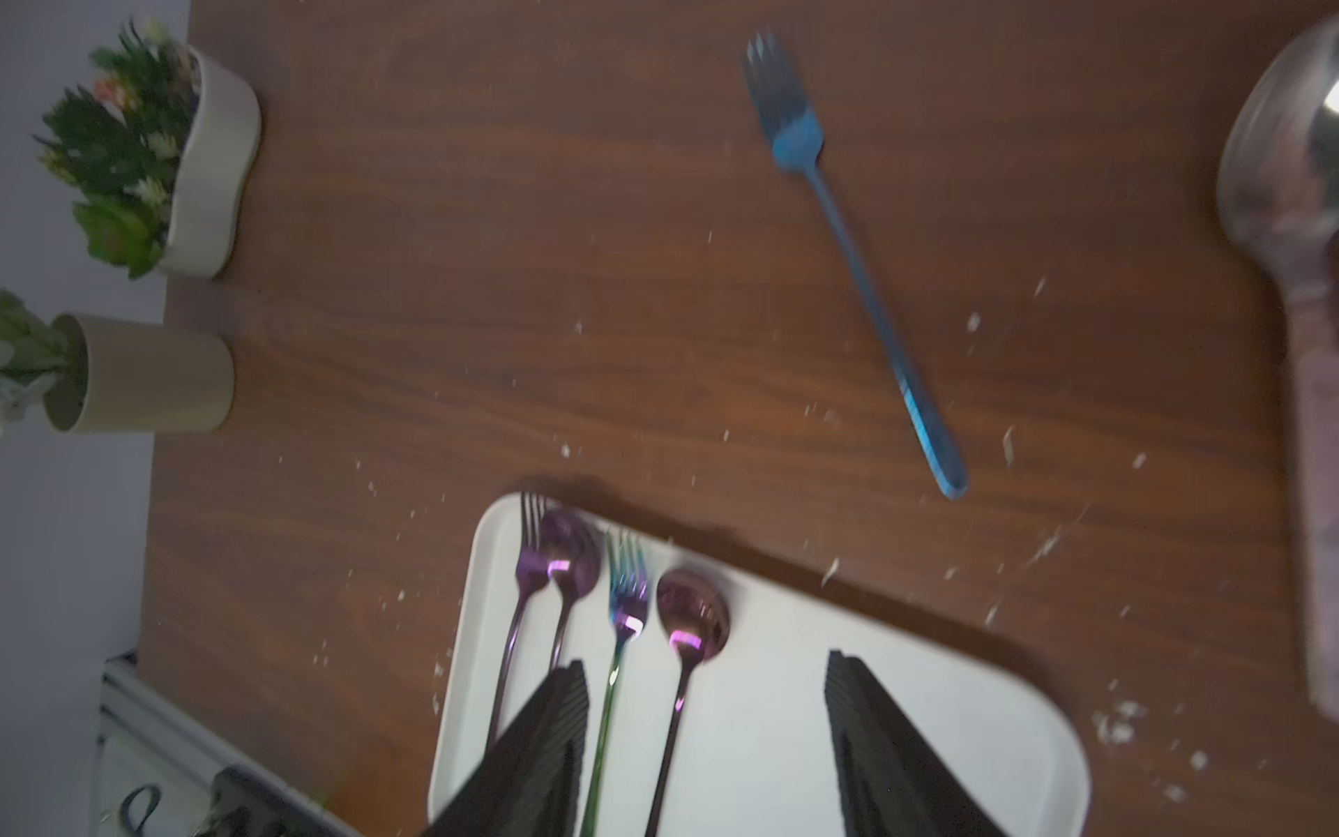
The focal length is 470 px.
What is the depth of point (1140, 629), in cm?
17.5
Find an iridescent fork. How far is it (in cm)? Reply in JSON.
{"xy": [630, 588], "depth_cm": 24.8}
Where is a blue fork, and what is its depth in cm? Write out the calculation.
Pixel: (778, 97)
Edges: (753, 40), (948, 497)
Size in the image = sqrt((948 - 753)**2 + (497 - 40)**2) = 497 px
True size ~ 22.2 cm
Distance = focal length * true size / size in the image = 470 * 22.2 / 497 = 21.0 cm
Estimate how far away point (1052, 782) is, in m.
0.180
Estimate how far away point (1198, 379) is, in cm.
17.0
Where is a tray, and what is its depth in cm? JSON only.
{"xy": [755, 771], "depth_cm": 22.7}
